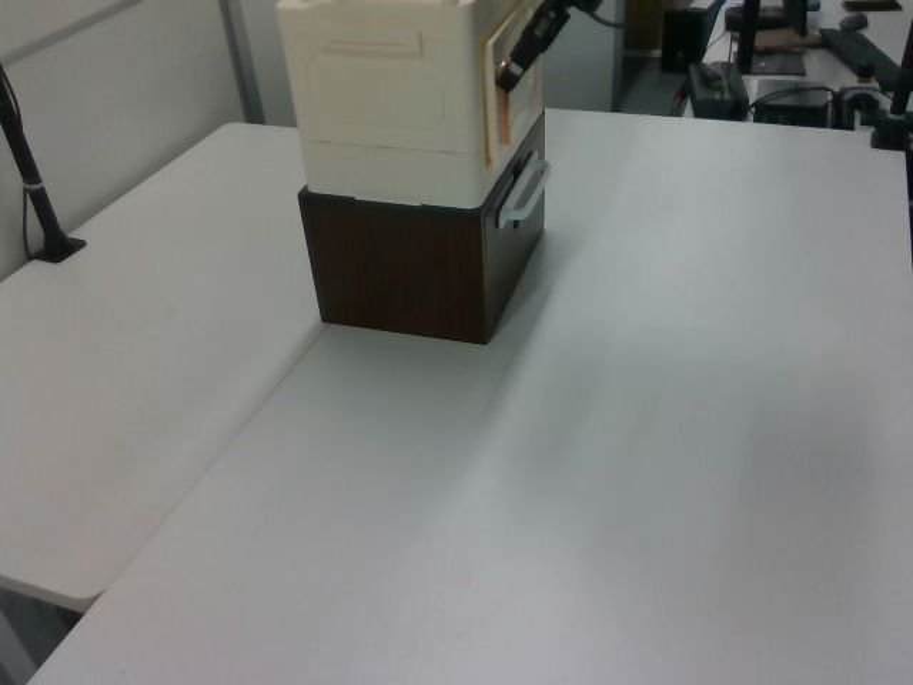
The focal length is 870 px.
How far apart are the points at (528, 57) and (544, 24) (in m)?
0.042
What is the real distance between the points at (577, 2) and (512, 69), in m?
0.110
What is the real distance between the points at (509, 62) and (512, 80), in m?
0.021
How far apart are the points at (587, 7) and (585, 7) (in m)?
0.002
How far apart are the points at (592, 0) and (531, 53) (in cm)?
8.5
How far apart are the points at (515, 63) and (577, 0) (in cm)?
10.4
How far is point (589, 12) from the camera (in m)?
0.963
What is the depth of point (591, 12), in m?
0.965
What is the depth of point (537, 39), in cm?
95.2
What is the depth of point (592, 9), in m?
0.962
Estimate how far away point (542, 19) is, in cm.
95.4
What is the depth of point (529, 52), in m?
0.974
